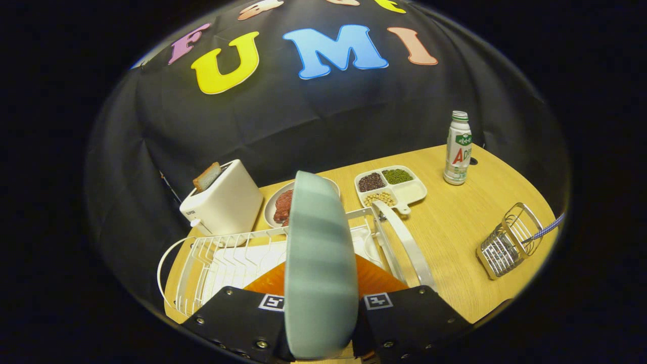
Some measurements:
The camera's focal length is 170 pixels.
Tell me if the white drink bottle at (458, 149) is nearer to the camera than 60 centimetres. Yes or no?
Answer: Yes
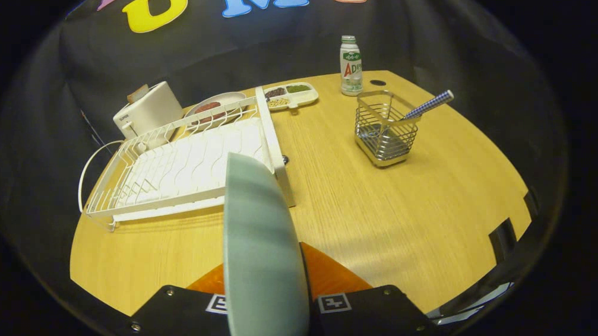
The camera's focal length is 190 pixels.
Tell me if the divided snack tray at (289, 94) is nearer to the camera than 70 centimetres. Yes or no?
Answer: Yes
